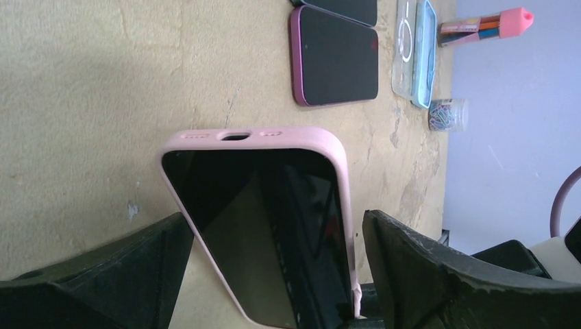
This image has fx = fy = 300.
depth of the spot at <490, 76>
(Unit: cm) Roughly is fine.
63

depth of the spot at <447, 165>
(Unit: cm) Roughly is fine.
69

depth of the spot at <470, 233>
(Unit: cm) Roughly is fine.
70

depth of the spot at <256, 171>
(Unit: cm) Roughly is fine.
10

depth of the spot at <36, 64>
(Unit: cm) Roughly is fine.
10

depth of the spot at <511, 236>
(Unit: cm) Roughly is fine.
65

